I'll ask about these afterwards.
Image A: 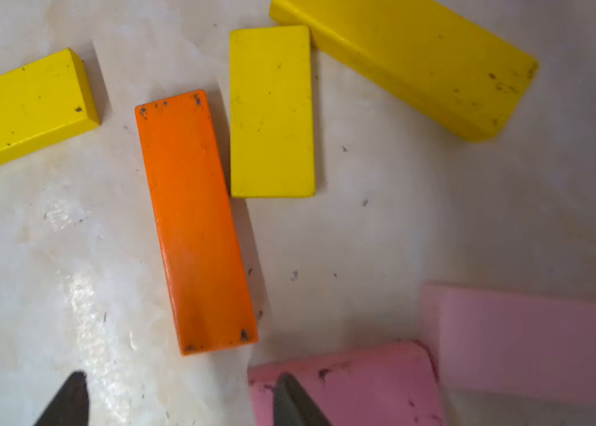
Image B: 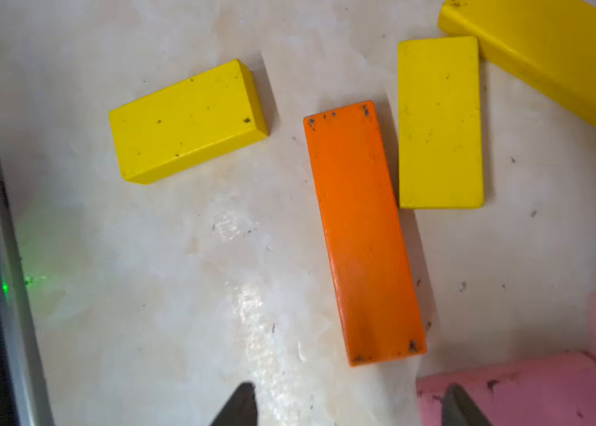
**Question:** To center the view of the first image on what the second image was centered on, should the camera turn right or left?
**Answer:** Left

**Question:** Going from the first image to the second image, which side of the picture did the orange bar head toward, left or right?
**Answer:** Right

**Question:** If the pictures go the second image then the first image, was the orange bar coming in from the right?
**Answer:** Yes

